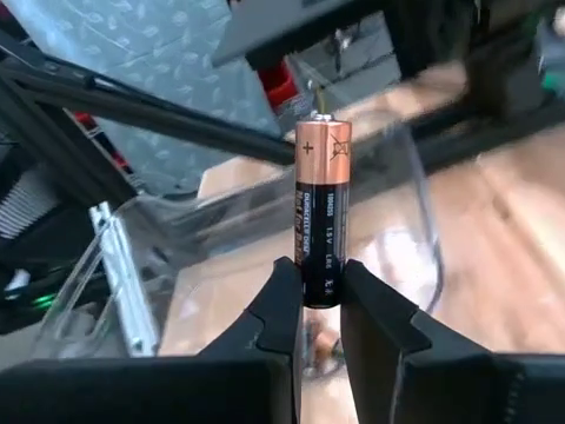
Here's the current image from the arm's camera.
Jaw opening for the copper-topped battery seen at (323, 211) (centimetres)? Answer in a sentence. The real width of the copper-topped battery seen at (323, 211) is roughly 1.3 cm.
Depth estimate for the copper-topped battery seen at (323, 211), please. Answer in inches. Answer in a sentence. The camera is separated from the copper-topped battery seen at (323, 211) by 3.7 in.
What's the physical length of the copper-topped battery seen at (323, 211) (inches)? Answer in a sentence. The estimated length of the copper-topped battery seen at (323, 211) is 1.9 in.
